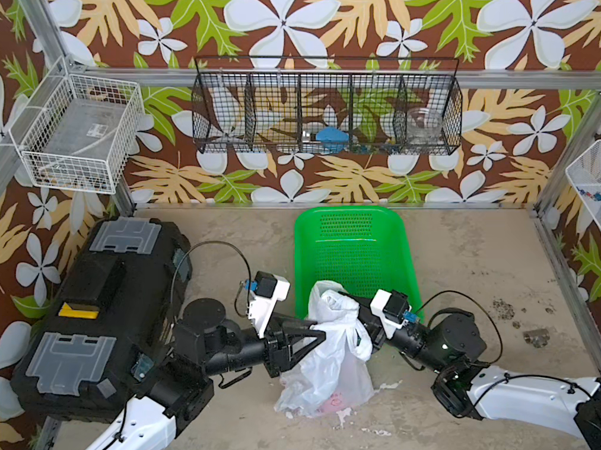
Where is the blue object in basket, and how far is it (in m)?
(330, 137), 0.964 m
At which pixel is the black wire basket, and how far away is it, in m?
(285, 105), 0.998 m
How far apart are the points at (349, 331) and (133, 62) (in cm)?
74.1
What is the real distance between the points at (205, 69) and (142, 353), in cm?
60.4
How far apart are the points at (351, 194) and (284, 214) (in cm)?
20.5
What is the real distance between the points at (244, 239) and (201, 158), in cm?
24.1
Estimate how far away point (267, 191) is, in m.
1.23
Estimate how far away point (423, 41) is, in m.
0.91
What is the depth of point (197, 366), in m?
0.58
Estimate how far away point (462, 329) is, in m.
0.62
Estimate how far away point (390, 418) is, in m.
0.87
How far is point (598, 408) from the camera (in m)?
0.46
